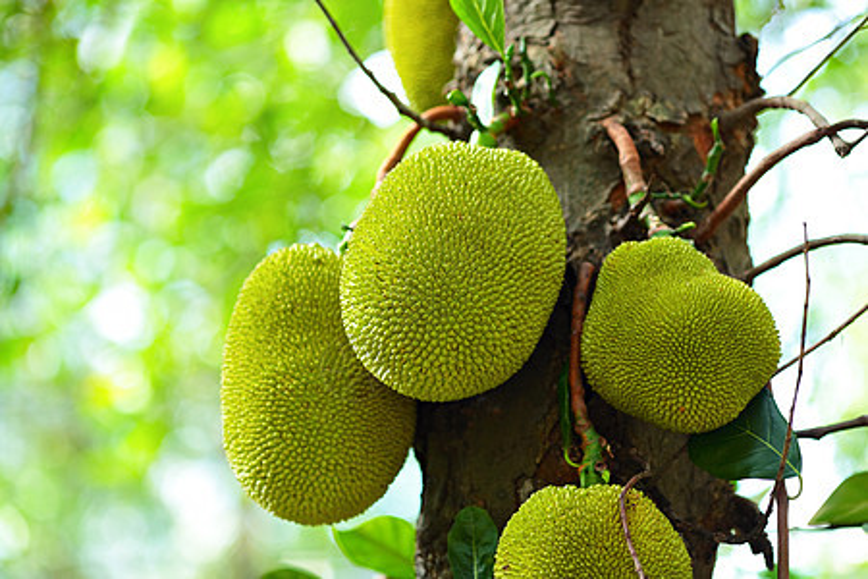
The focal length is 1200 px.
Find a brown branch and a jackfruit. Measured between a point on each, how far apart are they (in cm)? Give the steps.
Brown branch: pixel (789, 421), depth ≈ 142.1 cm
Jackfruit: pixel (305, 396), depth ≈ 167.2 cm
Difference in the image plane ≈ 59.8 cm
Depth difference = 167.2 - 142.1 = 25.1 cm
Straight-line distance = √(difference in the image plane² + depth difference²) = √(59.8² + 25.1²) = 64.9 cm
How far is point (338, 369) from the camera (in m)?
1.694
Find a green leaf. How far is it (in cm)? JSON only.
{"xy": [747, 444], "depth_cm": 154.9}
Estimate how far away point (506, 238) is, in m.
1.556
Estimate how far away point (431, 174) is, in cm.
162.0
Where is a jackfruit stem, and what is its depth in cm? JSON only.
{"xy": [577, 386], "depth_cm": 158.0}
